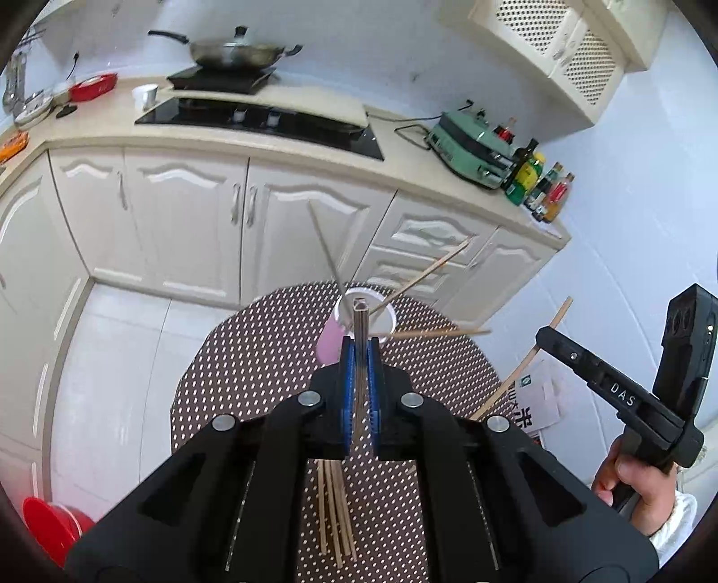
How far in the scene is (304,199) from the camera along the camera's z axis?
72.2 cm

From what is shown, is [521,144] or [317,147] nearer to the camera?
[317,147]

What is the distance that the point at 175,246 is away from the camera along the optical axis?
30.93 inches

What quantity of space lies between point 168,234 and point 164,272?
0.730ft

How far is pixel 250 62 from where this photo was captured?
1.872 feet

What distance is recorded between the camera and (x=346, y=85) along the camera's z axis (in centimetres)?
94.5

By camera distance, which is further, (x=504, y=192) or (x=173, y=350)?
(x=504, y=192)

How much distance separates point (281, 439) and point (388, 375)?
0.152 ft

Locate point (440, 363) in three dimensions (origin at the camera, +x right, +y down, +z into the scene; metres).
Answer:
(0.141, 0.153, 0.459)

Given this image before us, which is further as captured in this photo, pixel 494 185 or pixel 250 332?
pixel 494 185

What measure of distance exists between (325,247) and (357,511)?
70.6cm

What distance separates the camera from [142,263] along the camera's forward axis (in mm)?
816

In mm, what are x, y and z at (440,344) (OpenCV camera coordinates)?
(147, 124, 488)

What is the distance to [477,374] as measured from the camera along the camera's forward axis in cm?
46.8

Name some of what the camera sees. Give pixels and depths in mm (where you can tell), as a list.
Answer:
- round dotted table [251,354]: 359 mm
- pink cup [330,343]: 352 mm
- hob [260,121]: 643 mm
- metal chopstick [360,314]: 126 mm
- red bucket [50,529]

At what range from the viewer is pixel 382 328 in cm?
34.2

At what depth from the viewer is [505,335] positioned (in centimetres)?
123.1

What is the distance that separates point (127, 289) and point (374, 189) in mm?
1174
